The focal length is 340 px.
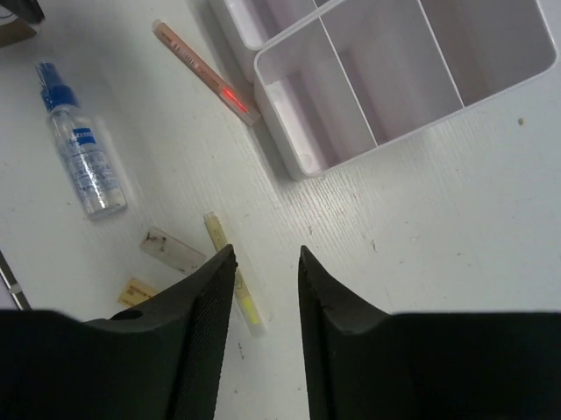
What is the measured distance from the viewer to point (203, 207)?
0.303m

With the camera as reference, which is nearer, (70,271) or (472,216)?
(70,271)

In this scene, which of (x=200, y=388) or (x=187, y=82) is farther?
(x=187, y=82)

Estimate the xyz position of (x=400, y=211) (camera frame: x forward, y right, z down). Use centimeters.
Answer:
(32.0, 11.1, -0.4)

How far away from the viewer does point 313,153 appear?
306mm

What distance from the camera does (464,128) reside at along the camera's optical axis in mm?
324

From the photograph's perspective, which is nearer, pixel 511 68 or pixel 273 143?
pixel 511 68

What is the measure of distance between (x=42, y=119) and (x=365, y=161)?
28.3cm

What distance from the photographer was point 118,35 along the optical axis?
292 millimetres

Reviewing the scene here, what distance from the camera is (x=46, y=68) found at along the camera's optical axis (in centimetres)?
26.8

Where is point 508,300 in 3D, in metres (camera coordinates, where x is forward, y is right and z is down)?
(0.332, 0.223, 0.084)

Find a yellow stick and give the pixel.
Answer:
(248, 306)

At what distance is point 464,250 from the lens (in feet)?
1.073

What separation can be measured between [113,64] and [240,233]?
182 millimetres

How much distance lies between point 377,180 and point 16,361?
310 millimetres

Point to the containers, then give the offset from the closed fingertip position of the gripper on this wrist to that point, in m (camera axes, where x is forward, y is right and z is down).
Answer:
(395,69), offset (0.107, 0.093, -0.126)

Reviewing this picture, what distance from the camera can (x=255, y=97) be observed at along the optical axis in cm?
29.3

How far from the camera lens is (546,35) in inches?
7.35

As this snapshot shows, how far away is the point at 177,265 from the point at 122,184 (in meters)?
0.086
